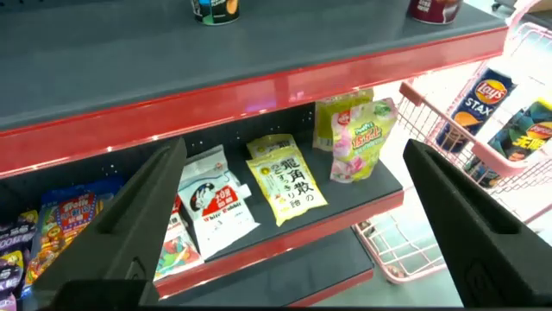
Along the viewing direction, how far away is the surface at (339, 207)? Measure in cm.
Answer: The z-distance from the camera to the surface at (339, 207) is 67 cm.
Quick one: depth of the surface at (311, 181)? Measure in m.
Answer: The estimated depth of the surface at (311, 181) from the camera is 0.69 m.
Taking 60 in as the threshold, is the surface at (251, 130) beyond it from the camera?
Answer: no
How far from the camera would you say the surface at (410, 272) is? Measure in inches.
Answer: Looking through the camera, the surface at (410, 272) is about 41 in away.
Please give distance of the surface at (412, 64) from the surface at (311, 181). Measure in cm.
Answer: Between the surface at (412, 64) and the surface at (311, 181), the distance is 38 cm.
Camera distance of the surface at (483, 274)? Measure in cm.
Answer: The distance from the camera to the surface at (483, 274) is 8 cm.
